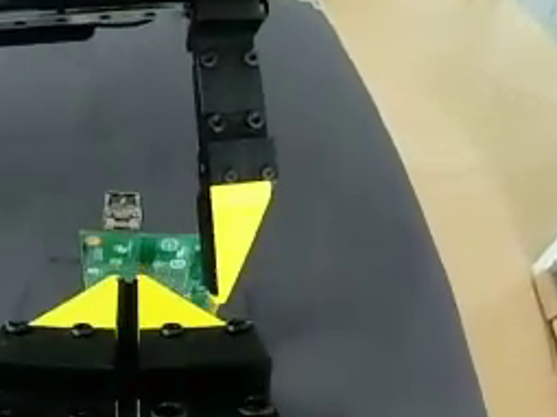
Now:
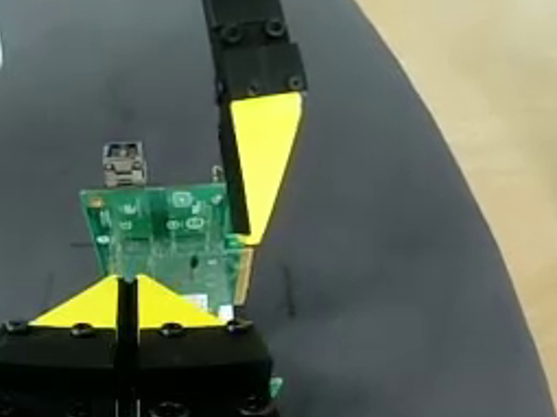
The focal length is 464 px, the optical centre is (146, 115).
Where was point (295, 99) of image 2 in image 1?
[267, 186]
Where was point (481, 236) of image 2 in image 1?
[437, 276]
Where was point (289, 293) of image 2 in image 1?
[253, 319]
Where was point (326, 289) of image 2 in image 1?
[288, 317]
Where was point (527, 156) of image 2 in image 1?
[495, 187]
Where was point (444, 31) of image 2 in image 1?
[423, 59]
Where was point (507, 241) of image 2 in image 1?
[469, 269]
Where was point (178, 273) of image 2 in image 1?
hidden
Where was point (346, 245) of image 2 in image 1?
[309, 277]
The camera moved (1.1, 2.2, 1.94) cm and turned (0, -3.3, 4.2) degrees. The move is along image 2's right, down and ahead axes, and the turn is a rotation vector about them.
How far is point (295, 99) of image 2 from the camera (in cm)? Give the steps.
Same point in image 1: (267, 186)
Lens distortion: too large to triangulate
Depth: about 11.5 cm
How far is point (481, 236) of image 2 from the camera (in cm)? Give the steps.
Same point in image 1: (437, 276)
Lens distortion: too large to triangulate
Depth: about 28.3 cm
